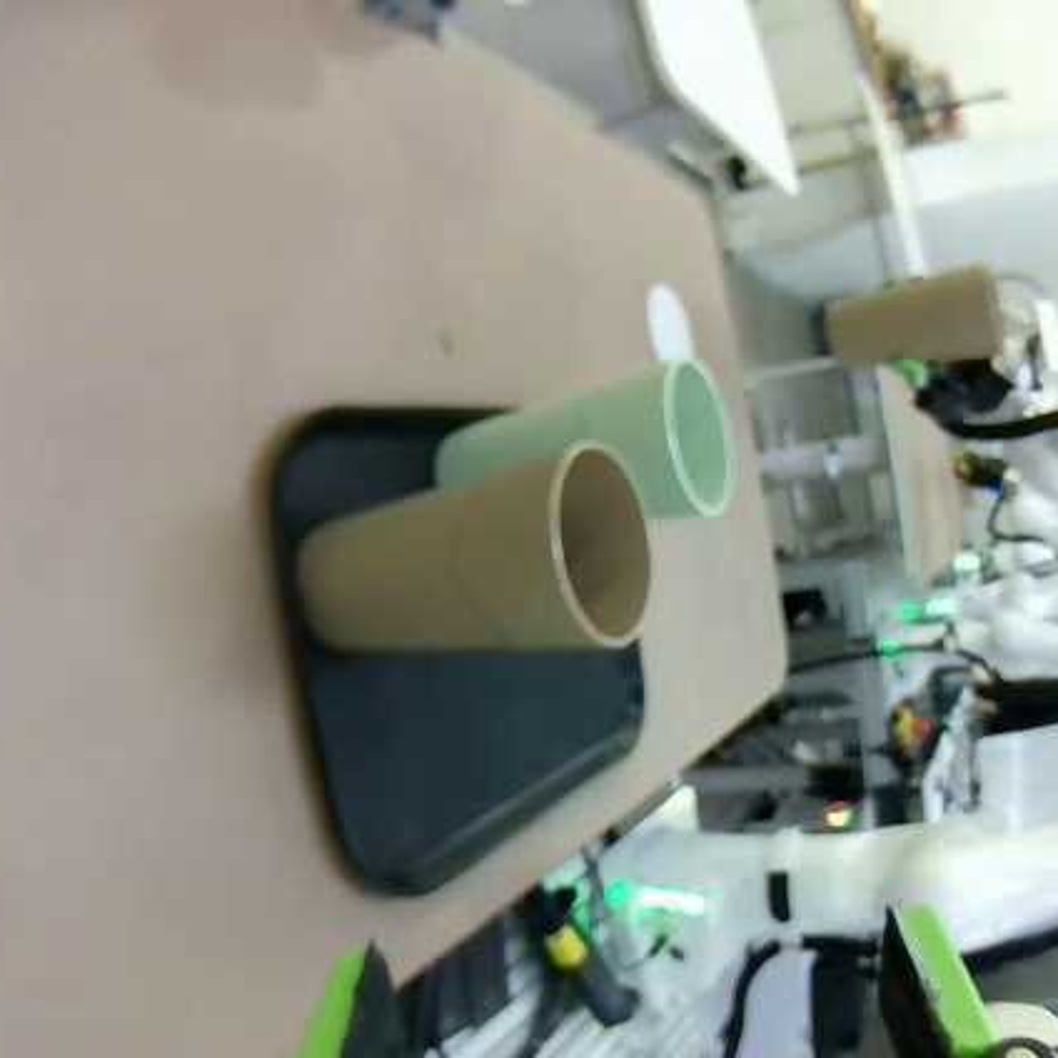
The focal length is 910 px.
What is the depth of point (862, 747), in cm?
230.3
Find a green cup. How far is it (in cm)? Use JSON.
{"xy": [660, 417], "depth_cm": 44.7}
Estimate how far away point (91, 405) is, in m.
0.34
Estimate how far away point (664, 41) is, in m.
1.04
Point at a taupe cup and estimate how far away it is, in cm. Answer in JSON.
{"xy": [527, 555], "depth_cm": 35.0}
